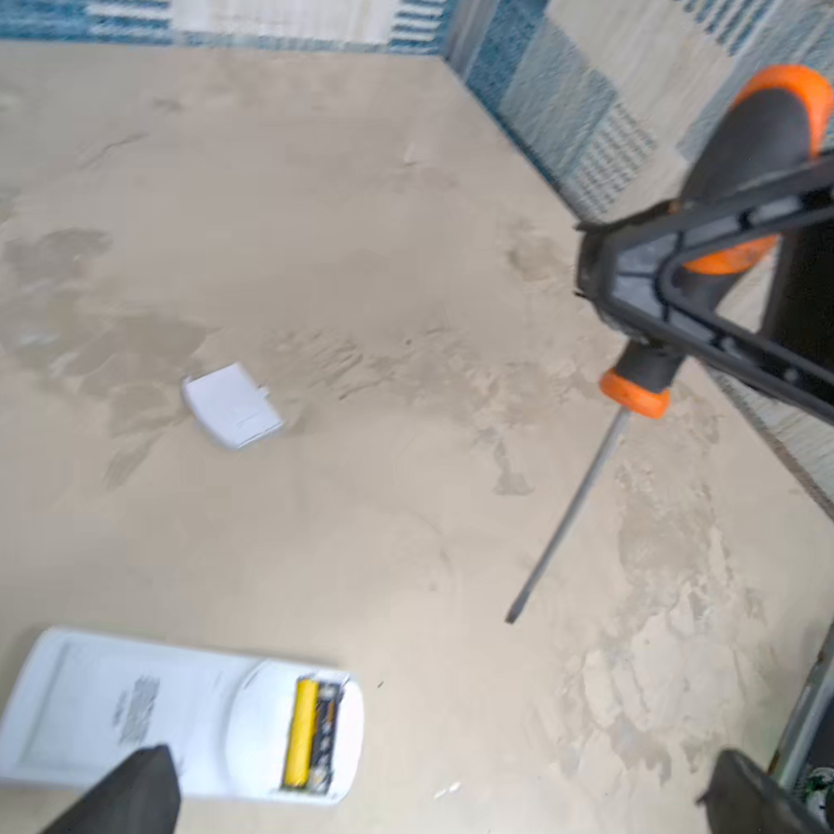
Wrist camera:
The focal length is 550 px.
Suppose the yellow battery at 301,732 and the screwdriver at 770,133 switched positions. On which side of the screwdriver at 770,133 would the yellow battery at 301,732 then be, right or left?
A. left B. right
B
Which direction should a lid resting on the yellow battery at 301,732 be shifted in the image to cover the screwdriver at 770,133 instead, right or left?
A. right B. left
A
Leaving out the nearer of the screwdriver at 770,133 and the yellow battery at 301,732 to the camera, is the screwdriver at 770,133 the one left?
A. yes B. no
B
